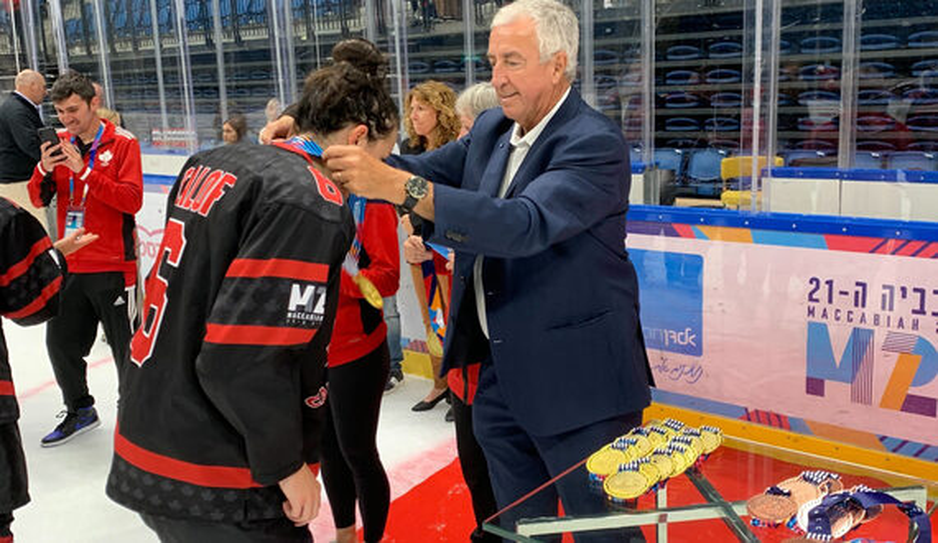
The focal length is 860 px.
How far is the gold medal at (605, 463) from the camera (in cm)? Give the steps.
Endpoints: (589, 473), (624, 450)
Physical size ≈ 7.5 cm
Size in pixels = √((624 − 589)² + (473 − 450)²) = 42 px
Depth = focal length × physical size ÷ size in pixels = 860 × 7.5 ÷ 42 = 153.6 cm
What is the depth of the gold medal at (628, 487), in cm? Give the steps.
Endpoints: (602, 485), (654, 485)
Physical size ≈ 8.7 cm
Size in pixels = 654 − 602 = 52 px
Depth = focal length × physical size ÷ size in pixels = 860 × 8.7 ÷ 52 = 143.9 cm
